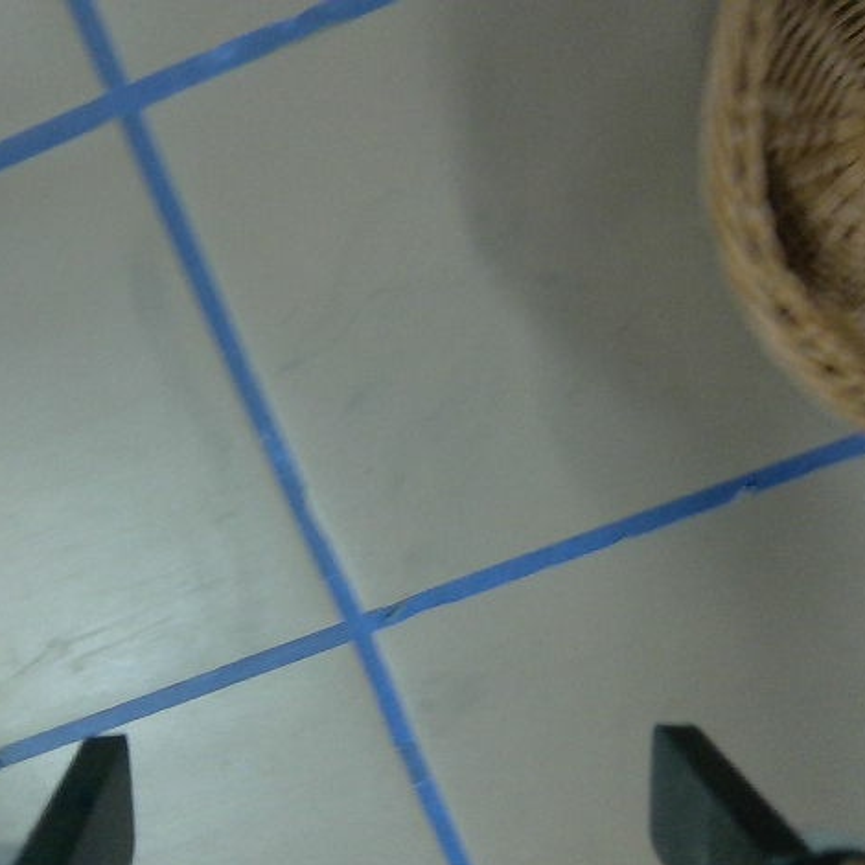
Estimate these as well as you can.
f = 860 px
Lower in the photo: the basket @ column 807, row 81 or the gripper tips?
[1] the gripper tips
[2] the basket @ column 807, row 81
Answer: [1] the gripper tips
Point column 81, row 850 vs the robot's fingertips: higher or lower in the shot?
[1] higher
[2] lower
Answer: [2] lower
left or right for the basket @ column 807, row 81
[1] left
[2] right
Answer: [2] right
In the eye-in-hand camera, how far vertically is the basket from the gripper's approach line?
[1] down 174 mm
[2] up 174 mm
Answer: [2] up 174 mm
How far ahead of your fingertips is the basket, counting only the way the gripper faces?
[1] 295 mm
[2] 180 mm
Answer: [2] 180 mm
